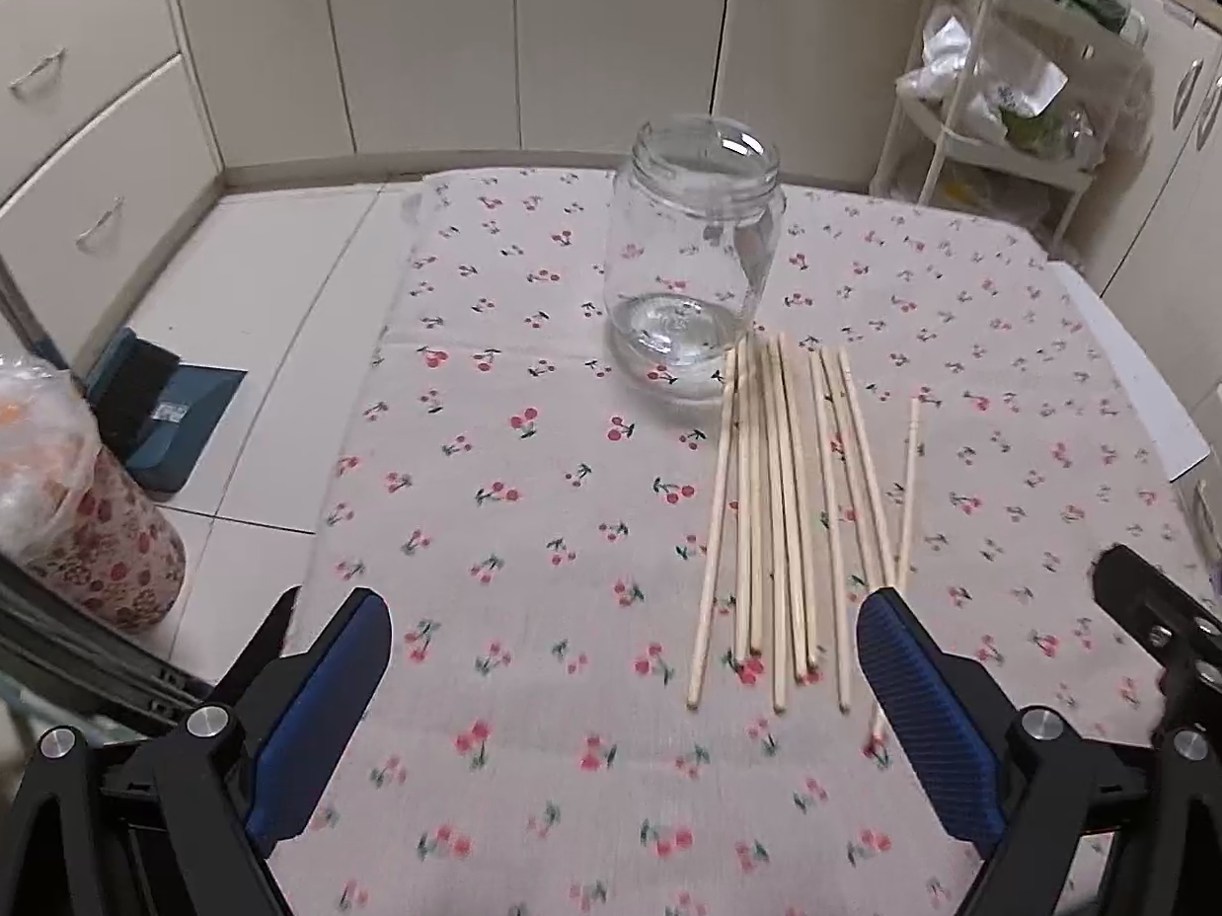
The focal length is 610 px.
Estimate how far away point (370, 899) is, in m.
0.16
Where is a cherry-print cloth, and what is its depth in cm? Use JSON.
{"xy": [528, 829], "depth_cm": 18.3}
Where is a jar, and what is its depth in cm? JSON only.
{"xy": [699, 196], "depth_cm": 24.2}
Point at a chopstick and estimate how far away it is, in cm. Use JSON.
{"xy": [725, 411], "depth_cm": 30.8}
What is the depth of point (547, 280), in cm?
36.2
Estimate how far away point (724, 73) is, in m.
0.98
